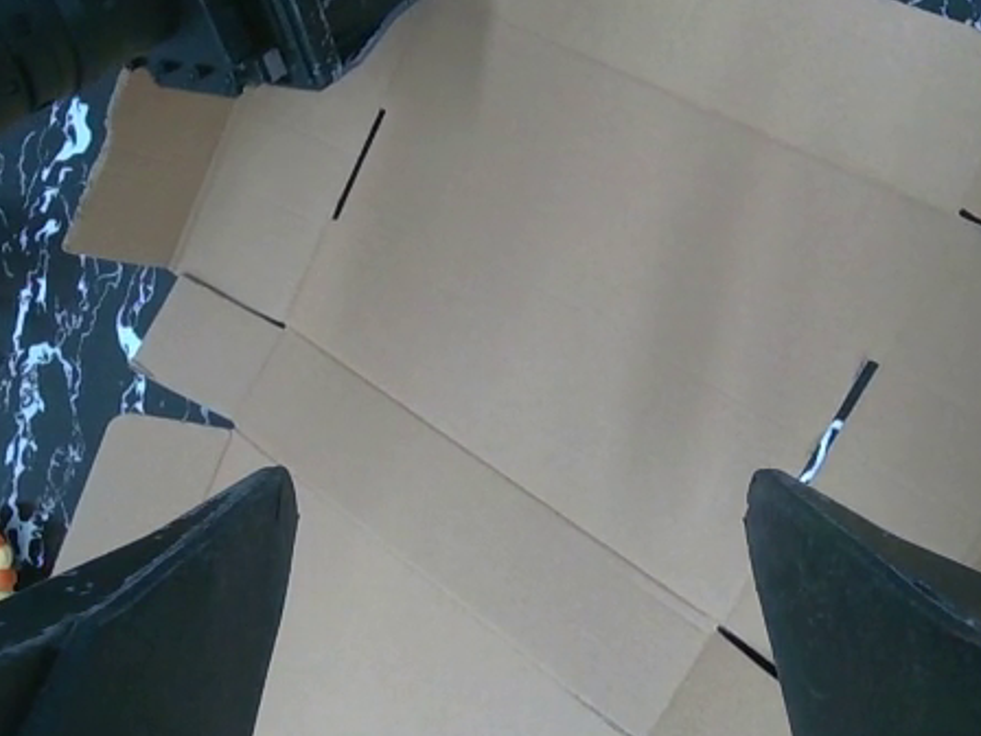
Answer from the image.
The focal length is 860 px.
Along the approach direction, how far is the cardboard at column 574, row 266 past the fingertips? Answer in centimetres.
Roughly 19.6 centimetres.
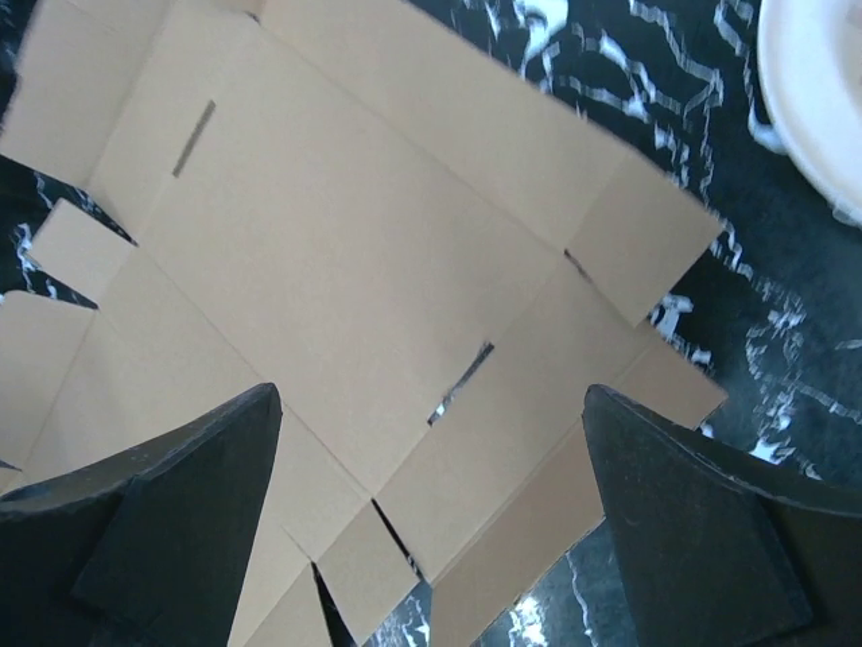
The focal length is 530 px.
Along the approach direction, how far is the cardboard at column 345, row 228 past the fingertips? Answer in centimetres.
Roughly 17.3 centimetres.
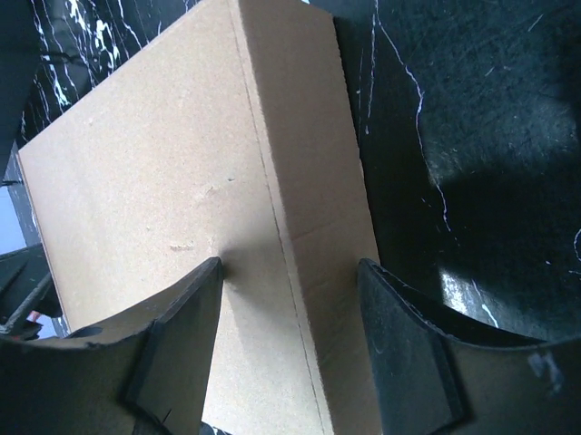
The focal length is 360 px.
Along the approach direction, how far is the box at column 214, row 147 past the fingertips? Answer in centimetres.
Roughly 2.9 centimetres.
